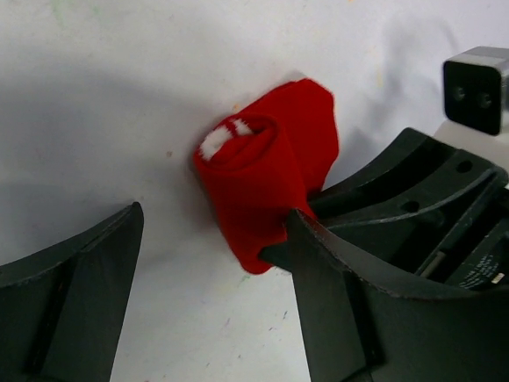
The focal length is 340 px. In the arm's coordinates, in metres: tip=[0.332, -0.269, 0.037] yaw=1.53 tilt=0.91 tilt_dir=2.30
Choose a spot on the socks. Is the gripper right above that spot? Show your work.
Socks: at (267, 171)
Going straight down, the gripper lands at: (179, 198)
Offset right in the picture: about 0.024 m
Offset up in the picture: about 0.016 m
Picture right, in the arm's axes = (cos(yaw), sin(yaw)) = (cos(1.53), sin(1.53)) = (0.041, 0.999)
Picture up, in the arm's axes = (-sin(yaw), cos(yaw)) = (-0.999, 0.041)
Move = offset right * picture right + offset up * picture up = 0.024 * (0.041, 0.999) + 0.016 * (-0.999, 0.041) = (-0.015, 0.025) m
Goal = tip + move = (0.332, -0.269) + (-0.015, 0.025) = (0.317, -0.244) m
Length of the move = sqrt((-0.015)^2 + 0.025^2) = 0.029 m
Lined up (within 0.02 m)? 0.029 >= 0.02, so no
